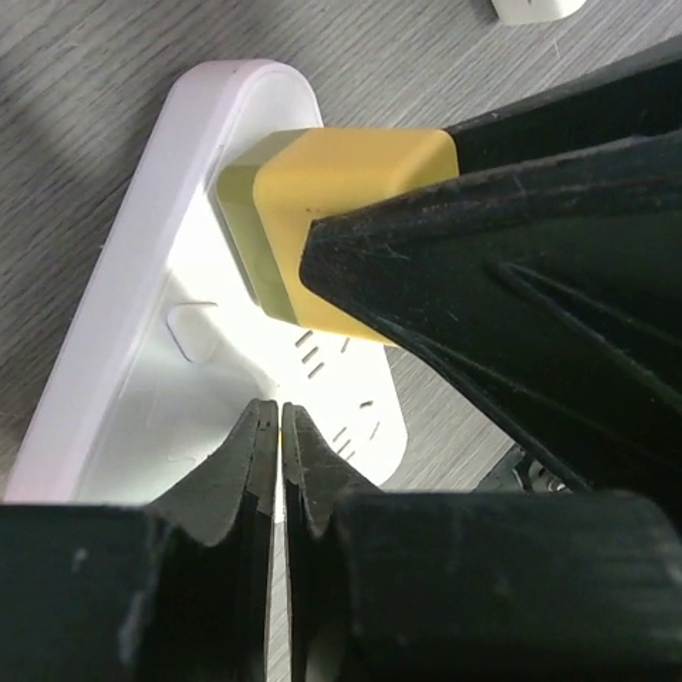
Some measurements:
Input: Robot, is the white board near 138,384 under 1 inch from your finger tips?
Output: no
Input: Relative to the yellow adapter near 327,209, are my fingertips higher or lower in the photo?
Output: lower
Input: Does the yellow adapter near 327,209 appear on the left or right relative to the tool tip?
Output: right
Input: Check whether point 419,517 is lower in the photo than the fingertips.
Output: yes
